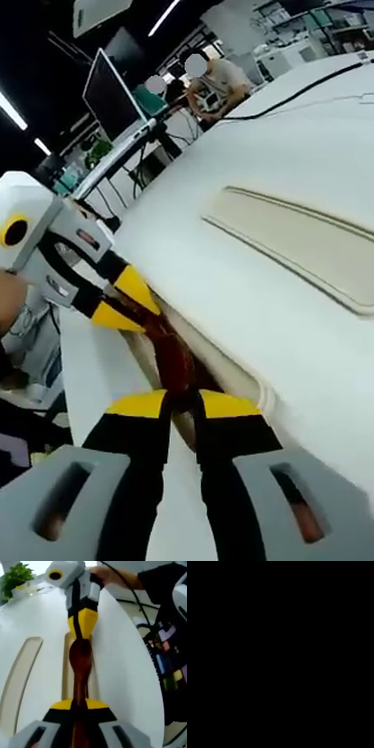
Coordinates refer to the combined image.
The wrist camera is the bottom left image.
**Question:** Along the viewing direction, how far away is point x=113, y=619?
a. 14.6 in
b. 9.6 in
**Answer:** b

**Question:** What depth does the camera see point x=143, y=603 at?
a. 116.3 in
b. 76.4 in
**Answer:** b

**Question:** Is distance camera to the dark wooden utensil @ x=81, y=669 smaller than 3 in?
a. No
b. Yes
**Answer:** a

**Question:** Does point x=86, y=619 fall at a range of less than 4 in from the camera?
a. No
b. Yes
**Answer:** a

